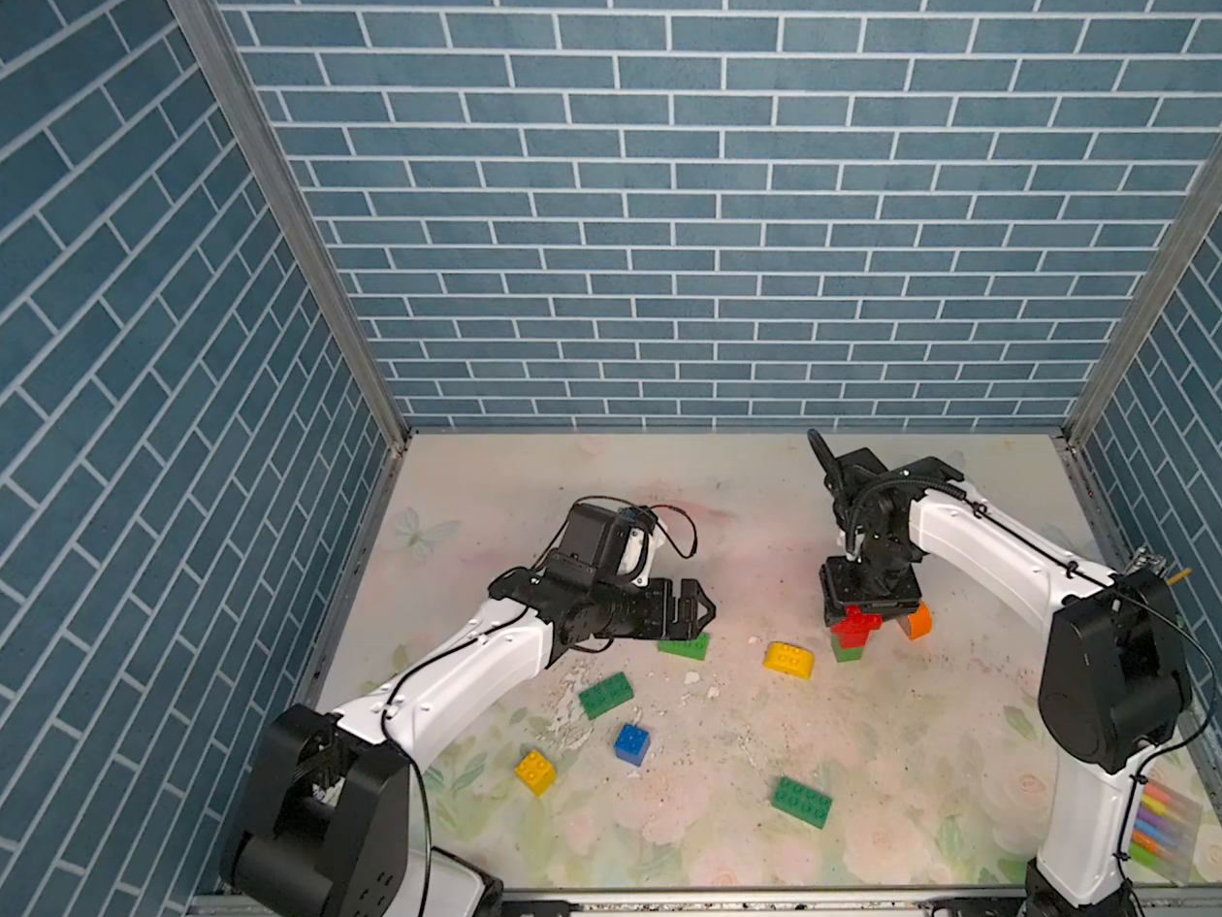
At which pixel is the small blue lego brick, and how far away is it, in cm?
(632, 743), 85.6 cm
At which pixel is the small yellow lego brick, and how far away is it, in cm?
(539, 774), 83.3 cm
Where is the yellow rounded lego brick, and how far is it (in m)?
(782, 656), 0.950 m
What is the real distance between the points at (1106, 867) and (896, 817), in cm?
25.8
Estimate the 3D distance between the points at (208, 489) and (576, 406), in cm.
56.8
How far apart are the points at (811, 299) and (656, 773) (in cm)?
69.8
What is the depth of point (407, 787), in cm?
44.3
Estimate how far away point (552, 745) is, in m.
0.889
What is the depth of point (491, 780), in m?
0.862
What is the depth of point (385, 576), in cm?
106.3
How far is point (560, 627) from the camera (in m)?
0.615
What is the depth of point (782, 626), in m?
1.011
